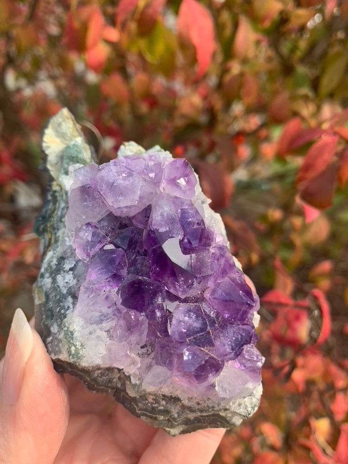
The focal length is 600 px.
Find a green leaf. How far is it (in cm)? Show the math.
Location: (159, 48)
Edges: (156, 22), (165, 74)
Span in the image = √((165 - 156)² + (74 - 22)²) = 53 px
True span ≈ 3.1 cm
Distance = focal length × true span / span in the image = 600 × 3.1 / 53 = 35.1 cm
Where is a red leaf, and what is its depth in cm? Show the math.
Location: (324, 316)
Edges: (319, 290), (324, 341)
Span in the image = √((324 - 319)² + (341 - 290)²) = 51 px
True span ≈ 3.1 cm
Distance = focal length × true span / span in the image = 600 × 3.1 / 51 = 36.5 cm
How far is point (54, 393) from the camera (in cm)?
28.0
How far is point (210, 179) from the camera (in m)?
0.39
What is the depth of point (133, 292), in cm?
27.1
